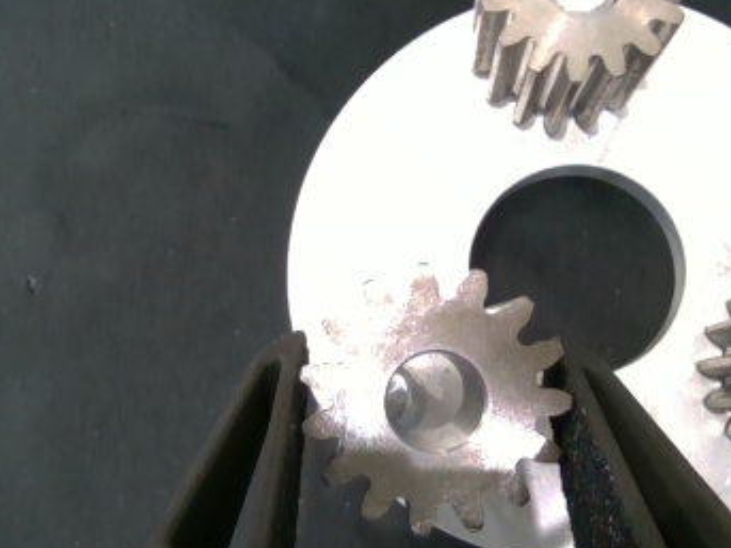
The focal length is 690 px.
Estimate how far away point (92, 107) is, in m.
0.181
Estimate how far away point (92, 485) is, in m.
0.176
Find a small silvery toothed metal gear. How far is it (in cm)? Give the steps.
Position in the image: (570, 47)
Opposite edges: (474, 67), (651, 67)
Size in pixels = 651 - 474 = 177 px
Actual size ~ 3.8 cm
Depth = focal length * actual size / size in pixels = 690 * 3.8 / 177 = 14.8 cm
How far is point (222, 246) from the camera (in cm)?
17.7
